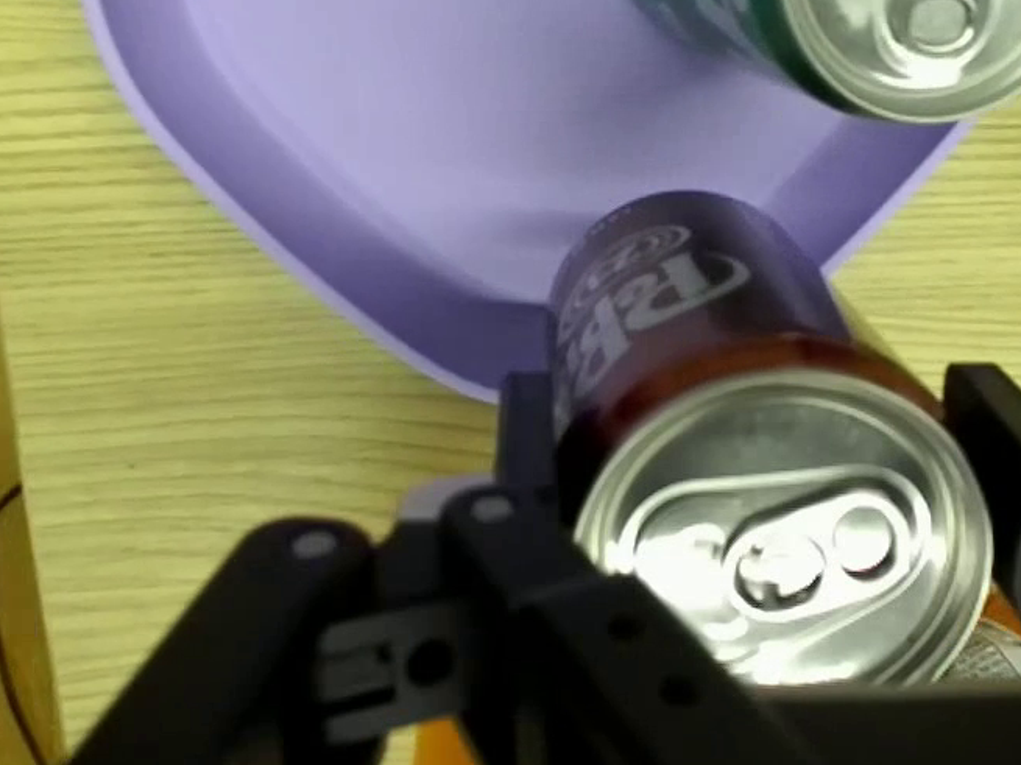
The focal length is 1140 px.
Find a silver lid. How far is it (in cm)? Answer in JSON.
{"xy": [786, 499], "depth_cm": 13.4}
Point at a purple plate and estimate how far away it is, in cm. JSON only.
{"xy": [398, 75], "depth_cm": 27.0}
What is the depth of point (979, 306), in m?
0.310
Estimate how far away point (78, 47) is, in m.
0.261
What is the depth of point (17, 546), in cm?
111.0
